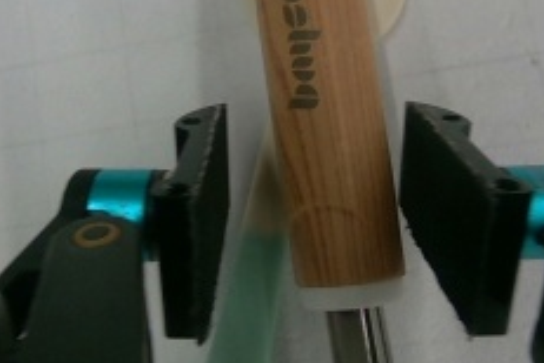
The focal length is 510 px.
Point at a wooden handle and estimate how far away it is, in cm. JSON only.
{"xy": [314, 15], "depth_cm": 9.5}
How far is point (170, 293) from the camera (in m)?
0.071
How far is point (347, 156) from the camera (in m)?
0.090
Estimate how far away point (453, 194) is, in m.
0.076
